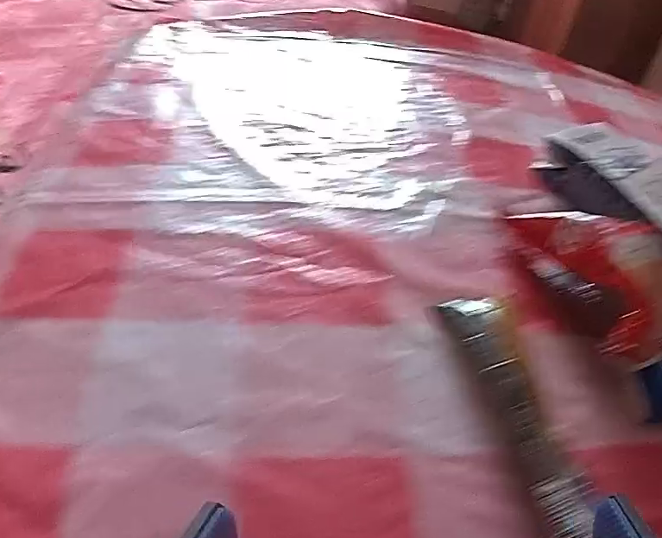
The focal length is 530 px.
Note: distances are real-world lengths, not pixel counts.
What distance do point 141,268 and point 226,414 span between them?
8.2 cm

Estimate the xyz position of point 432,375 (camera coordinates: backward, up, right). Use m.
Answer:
(-0.189, -0.039, 0.037)

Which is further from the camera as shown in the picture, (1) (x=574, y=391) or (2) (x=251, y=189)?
(2) (x=251, y=189)

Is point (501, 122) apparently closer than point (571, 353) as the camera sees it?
No

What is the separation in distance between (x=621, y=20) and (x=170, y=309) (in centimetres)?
166.7

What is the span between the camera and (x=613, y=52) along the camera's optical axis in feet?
4.622

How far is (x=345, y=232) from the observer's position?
0.801 ft

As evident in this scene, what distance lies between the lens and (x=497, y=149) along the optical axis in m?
0.323

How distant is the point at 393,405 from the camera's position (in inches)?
7.03

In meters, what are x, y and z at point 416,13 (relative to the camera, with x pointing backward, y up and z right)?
(-2.403, 1.290, 0.371)

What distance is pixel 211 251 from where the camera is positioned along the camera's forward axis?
228 millimetres

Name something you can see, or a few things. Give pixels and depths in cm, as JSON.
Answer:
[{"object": "pink bed", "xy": [17, 27], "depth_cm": 74.8}, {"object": "long dark wrapper", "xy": [522, 441], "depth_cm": 15.7}, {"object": "red snack bag", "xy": [587, 277], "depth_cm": 20.4}, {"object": "grey-white carton", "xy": [656, 195], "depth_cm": 25.2}, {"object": "red-and-white checked table", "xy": [181, 424], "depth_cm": 16.6}]

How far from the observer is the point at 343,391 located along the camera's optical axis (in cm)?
18.1

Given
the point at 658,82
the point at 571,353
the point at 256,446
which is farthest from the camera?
the point at 658,82

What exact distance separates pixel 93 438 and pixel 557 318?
194mm

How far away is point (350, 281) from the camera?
221mm

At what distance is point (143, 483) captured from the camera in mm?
149

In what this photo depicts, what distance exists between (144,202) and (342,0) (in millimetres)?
770
